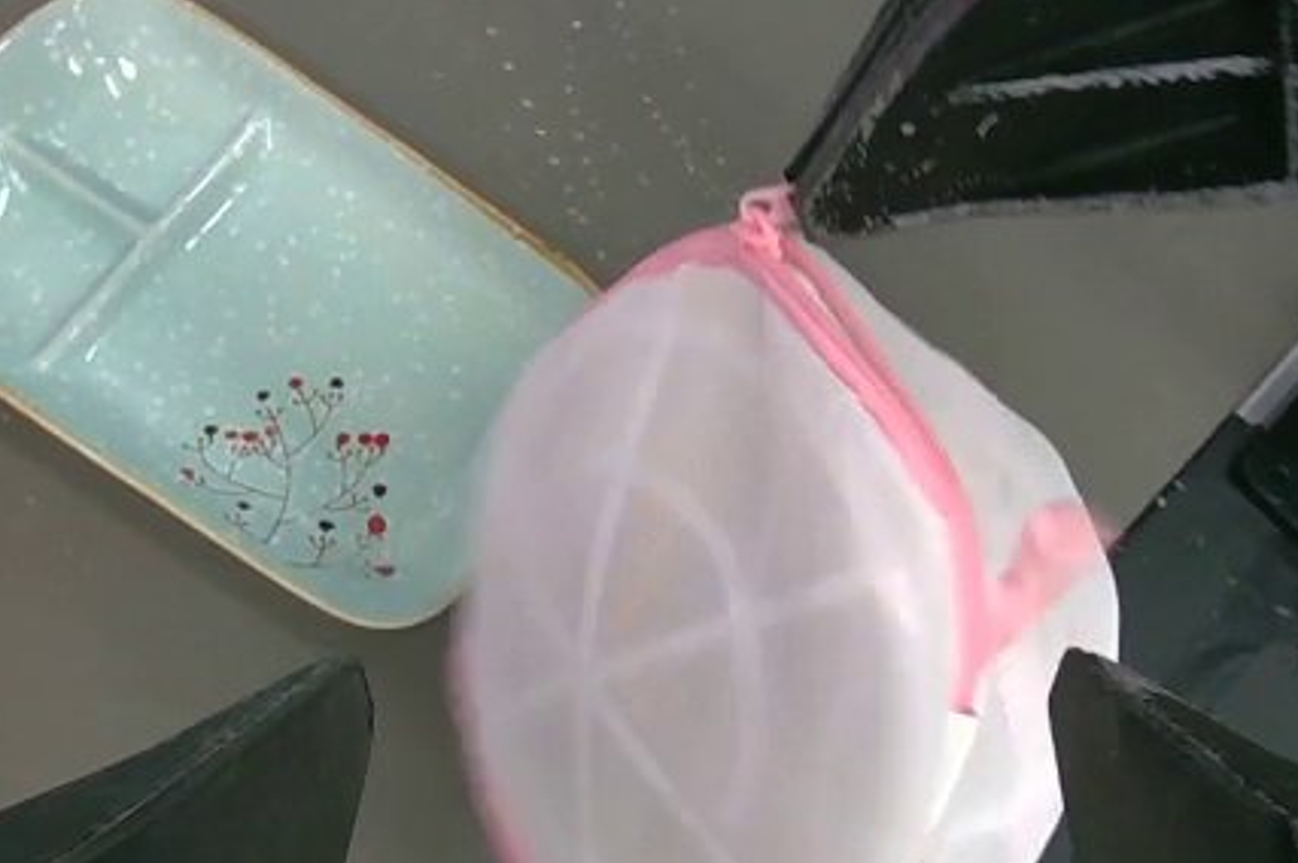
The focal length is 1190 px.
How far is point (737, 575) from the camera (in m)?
0.221
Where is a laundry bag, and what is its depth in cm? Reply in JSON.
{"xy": [785, 575], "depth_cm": 21.5}
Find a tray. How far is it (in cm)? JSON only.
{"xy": [138, 226], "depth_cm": 37.0}
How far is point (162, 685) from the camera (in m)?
0.359
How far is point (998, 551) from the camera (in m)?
0.212
